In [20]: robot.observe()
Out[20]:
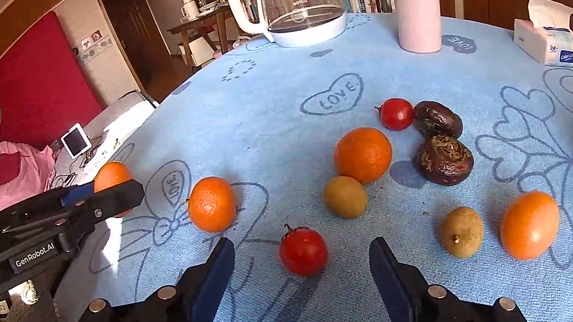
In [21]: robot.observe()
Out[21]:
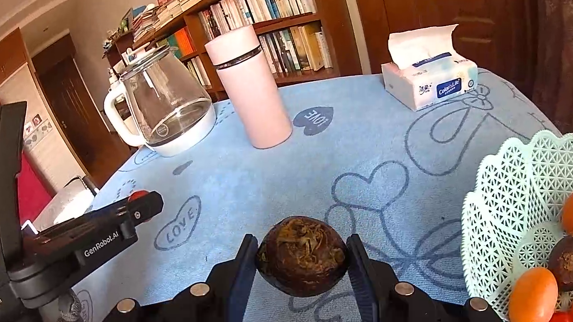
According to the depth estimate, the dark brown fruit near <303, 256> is 4.1 inches from the camera.
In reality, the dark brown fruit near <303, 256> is 1.6 inches wide.
